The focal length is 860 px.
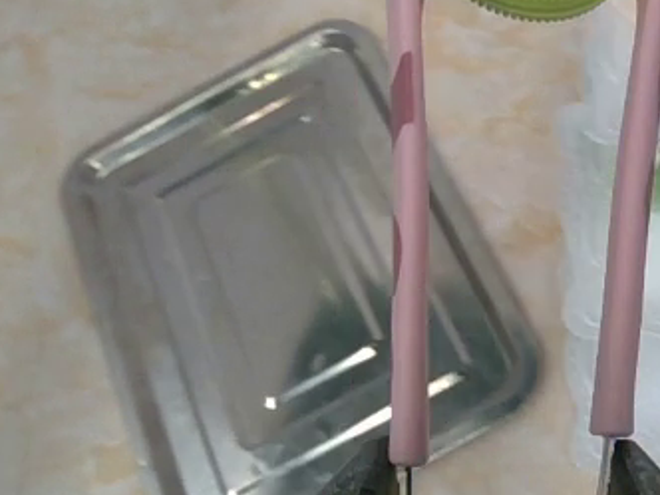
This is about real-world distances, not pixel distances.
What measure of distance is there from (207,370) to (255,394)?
0.133 ft

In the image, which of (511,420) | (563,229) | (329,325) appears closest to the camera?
(511,420)

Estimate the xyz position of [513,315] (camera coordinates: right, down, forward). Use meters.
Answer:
(0.114, 0.041, 0.525)

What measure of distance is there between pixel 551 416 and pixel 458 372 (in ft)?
0.22

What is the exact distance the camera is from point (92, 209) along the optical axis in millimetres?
701

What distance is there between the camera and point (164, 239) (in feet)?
2.18

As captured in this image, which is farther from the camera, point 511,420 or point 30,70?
point 30,70

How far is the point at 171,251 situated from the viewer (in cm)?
65.7

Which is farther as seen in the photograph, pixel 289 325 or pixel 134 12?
pixel 134 12

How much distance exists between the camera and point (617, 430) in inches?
5.45

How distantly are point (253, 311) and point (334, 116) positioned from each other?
0.512ft

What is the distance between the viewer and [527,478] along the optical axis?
1.583 feet

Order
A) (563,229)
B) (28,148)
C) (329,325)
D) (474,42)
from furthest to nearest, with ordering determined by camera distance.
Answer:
(28,148) > (474,42) > (329,325) > (563,229)

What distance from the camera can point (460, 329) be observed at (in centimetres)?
54.0

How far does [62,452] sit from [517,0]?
1.776ft

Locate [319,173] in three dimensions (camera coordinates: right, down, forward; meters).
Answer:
(-0.005, -0.051, 0.636)

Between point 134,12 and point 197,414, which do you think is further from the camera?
point 134,12

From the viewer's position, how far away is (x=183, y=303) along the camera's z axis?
0.63 m

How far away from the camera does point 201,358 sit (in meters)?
0.61

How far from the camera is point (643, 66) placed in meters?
0.14

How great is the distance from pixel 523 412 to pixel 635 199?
38.4 cm

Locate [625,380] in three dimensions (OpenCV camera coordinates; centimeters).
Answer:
(5.0, 2.2, 13.9)

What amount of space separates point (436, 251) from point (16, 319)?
31.6 centimetres
